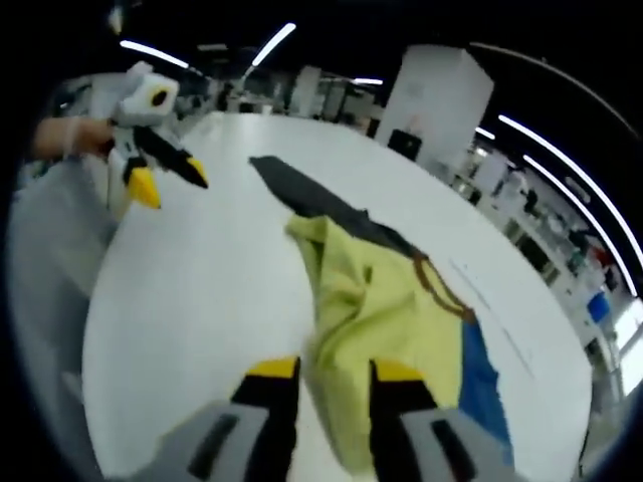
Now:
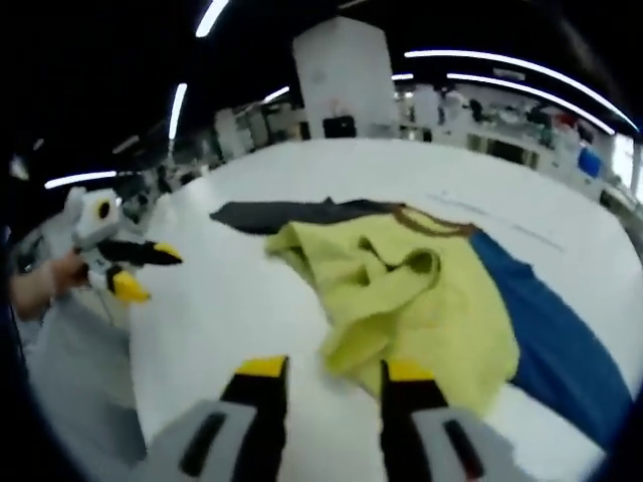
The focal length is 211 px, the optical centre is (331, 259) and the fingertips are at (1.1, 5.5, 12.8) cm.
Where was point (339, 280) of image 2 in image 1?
[339, 296]
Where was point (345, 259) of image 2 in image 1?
[353, 279]
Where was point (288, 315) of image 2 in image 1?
[278, 301]
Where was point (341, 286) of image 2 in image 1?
[338, 302]
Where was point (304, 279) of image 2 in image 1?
[308, 274]
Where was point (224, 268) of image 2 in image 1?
[240, 219]
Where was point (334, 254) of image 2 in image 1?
[347, 268]
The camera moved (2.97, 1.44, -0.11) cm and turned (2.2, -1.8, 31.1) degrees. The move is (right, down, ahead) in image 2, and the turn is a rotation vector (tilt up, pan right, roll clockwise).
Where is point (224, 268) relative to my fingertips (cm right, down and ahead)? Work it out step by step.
In image 1: (240, 219)
Lens distortion: too large to triangulate
Estimated depth ≈ 28.9 cm
Right of the camera ≈ -16.2 cm
Down from the camera ≈ 1.4 cm
Offset = (right, down, depth) - fingertips = (-16.2, 1.4, 28.9) - (1.1, 5.5, 12.8) = (-17.3, -4.1, 16.1) cm
Is that point where the fingertips would close? no
